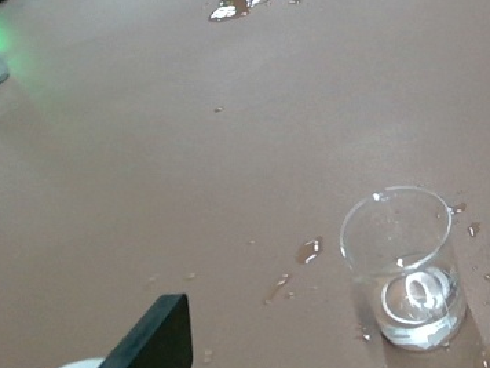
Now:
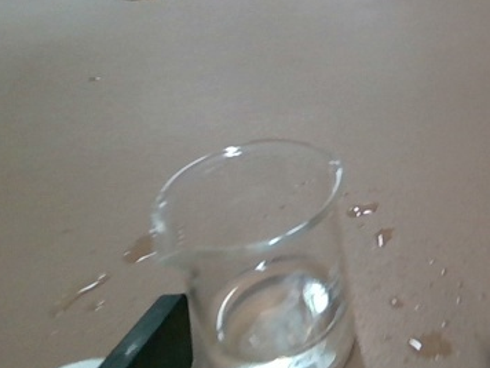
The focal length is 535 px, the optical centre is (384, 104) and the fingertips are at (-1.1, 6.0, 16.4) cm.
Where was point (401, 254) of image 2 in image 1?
[488, 242]
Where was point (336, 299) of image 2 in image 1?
[455, 286]
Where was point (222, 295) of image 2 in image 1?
[382, 286]
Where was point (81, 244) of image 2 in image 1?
[264, 252]
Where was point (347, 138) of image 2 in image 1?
[432, 147]
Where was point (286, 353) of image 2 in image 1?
[429, 320]
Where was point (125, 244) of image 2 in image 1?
[293, 249]
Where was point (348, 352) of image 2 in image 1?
[464, 314]
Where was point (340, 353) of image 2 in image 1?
[460, 316]
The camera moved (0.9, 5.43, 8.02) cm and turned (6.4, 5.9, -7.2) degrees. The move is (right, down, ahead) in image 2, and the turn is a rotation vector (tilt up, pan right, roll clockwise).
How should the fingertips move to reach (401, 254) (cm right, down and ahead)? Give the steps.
Match in image 1: (488, 242)
Lens distortion: small
Without the rotation = (488, 242) rotated by (-6.4, -5.9, 7.2) degrees = (412, 314)
Parallax in y = 314 - 254 = 60 px
Pixels from centre = 314 - 104 = 210 px
Depth = (focal length * move down - pixels from centre * move ahead) / parallax = (535 * 5.43 - 210 * 8.02) / 60 = (2905.05 - 1684.2) / 60 = 1220.85 / 60 = 20.3 cm
Right of the camera = (x - centre x) * depth / focal length = (401 - 384) * 20.3 / 535 = 0.6 cm
Down from the camera = (y - centre y) * depth / focal length = (254 - 104) * 20.3 / 535 = 5.7 cm
Offset = (right, down, depth) - fingertips = (0.6, 5.7, 20.3) - (-1.1, 6.0, 16.4) = (1.7, -0.3, 3.9) cm
Between the fingers? no
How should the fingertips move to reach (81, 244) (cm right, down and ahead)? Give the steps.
Match in image 1: (264, 252)
Lens distortion: small
Without the rotation = (264, 252) rotated by (-6.4, -5.9, 7.2) degrees = (176, 303)
Parallax in x = 176 - 81 = 95 px
Pixels from centre = 176 - 384 = -208 px
Depth = (focal length * move right - pixels from centre * move ahead) / parallax = (535 * 0.9 - (-208) * 8.02) / 95 = (481.5 - (-1668.16)) / 95 = 2149.66 / 95 = 22.6 cm
Right of the camera = (x - centre x) * depth / focal length = (81 - 384) * 22.6 / 535 = -12.8 cm
Down from the camera = (y - centre y) * depth / focal length = (244 - 104) * 22.6 / 535 = 5.9 cm
Offset = (right, down, depth) - fingertips = (-12.8, 5.9, 22.6) - (-1.1, 6.0, 16.4) = (-11.7, -0.1, 6.2) cm
Between the fingers? no
